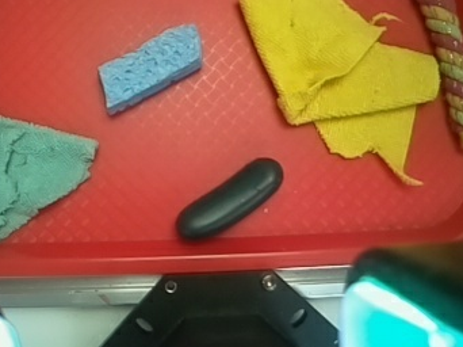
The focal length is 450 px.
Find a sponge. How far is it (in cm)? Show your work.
Position in the image: (153, 69)
Edge pixels: (105, 92), (200, 41)
Size in the image = √((200 - 105)² + (92 - 41)²) = 108 px
Physical size ≈ 6.5 cm
Depth = focal length × physical size / size in the image = 450 × 6.5 / 108 = 27.1 cm
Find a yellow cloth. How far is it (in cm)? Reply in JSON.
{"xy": [335, 69], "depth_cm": 27.1}
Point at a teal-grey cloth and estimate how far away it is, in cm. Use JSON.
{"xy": [6, 170], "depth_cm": 27.2}
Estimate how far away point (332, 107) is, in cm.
27.8
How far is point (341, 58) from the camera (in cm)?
27.0
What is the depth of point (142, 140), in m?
0.283
